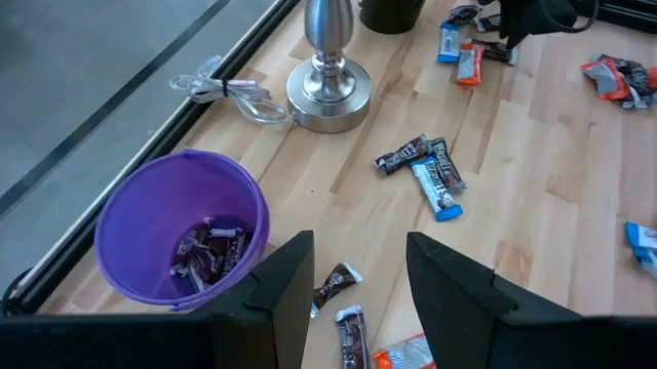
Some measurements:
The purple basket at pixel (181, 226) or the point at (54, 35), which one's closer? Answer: The closer one is the purple basket at pixel (181, 226).
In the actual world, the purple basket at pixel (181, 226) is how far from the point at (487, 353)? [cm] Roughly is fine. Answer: Around 40 cm.
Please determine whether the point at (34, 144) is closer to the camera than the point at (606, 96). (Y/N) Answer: N
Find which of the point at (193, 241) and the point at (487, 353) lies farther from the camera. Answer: The point at (193, 241) is farther.
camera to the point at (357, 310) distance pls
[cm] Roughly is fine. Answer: 36 cm from the camera.
